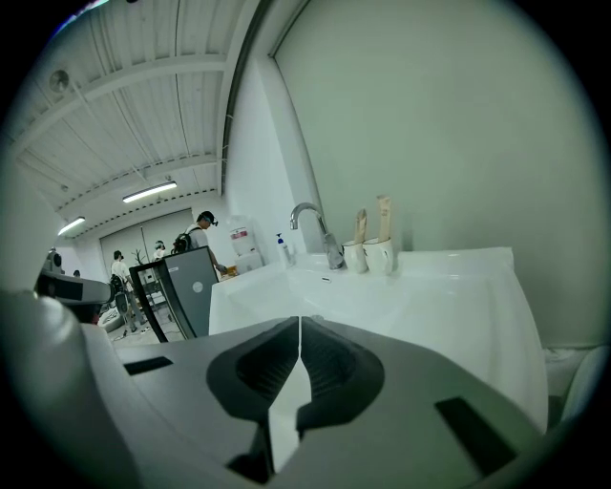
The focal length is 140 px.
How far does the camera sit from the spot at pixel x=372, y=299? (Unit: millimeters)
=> Approximately 367mm.
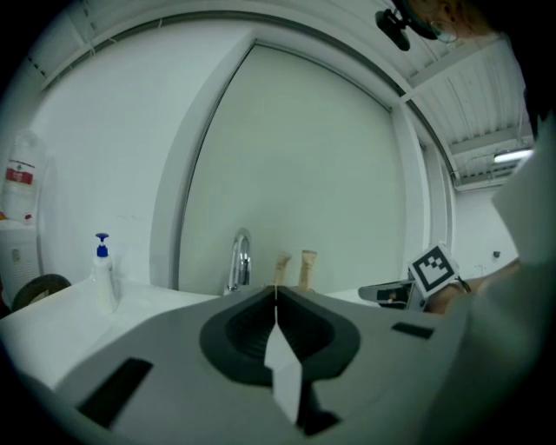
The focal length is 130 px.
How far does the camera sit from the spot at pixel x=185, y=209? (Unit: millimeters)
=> Approximately 448mm.
